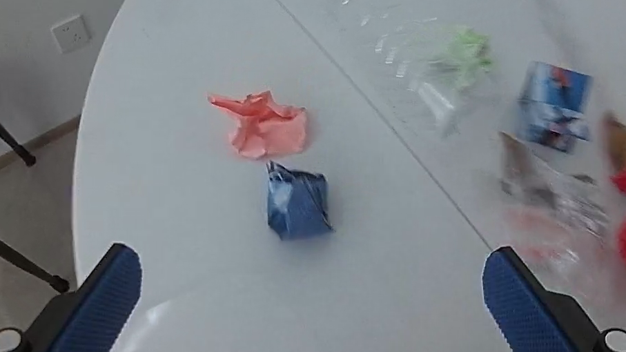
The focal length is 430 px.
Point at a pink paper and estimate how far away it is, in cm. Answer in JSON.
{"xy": [270, 129], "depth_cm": 27.4}
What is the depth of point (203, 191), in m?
0.259
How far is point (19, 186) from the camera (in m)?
1.046
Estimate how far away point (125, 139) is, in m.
0.278
